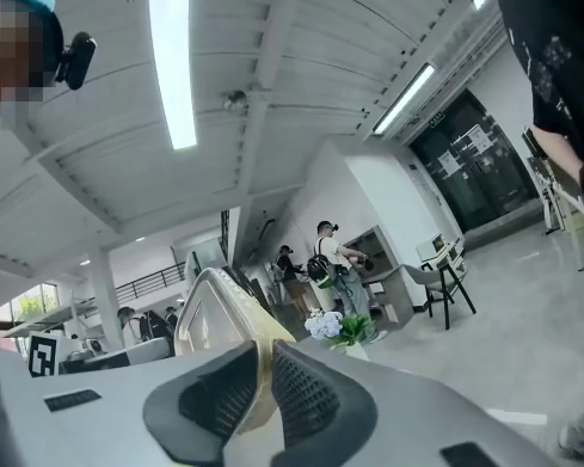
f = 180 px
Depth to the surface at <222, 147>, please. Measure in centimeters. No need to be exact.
207

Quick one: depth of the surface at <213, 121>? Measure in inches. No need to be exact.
66

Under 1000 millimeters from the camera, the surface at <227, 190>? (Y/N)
N

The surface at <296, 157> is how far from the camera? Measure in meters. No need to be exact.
3.03

